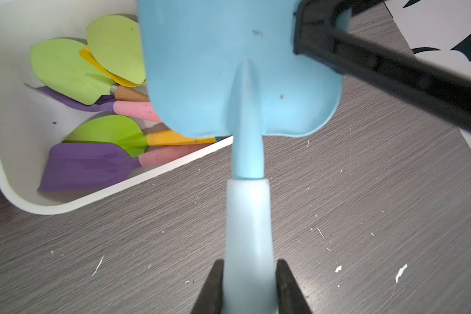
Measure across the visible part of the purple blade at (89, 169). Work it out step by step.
Real size ≈ 5.7 cm
Edges: (88, 143), (90, 188)
Size in pixels = sqrt((90 - 88)^2 + (188 - 143)^2) = 45 px
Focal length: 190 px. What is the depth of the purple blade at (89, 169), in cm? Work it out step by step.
Depth = focal length * real size / size in pixels = 190 * 5.7 / 45 = 24.1 cm
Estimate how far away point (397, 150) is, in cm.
36.8
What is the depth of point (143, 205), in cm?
26.8
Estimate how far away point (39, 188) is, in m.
0.22
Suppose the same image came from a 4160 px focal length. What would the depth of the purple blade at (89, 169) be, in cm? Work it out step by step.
Depth = focal length * real size / size in pixels = 4160 * 5.7 / 45 = 526.9 cm
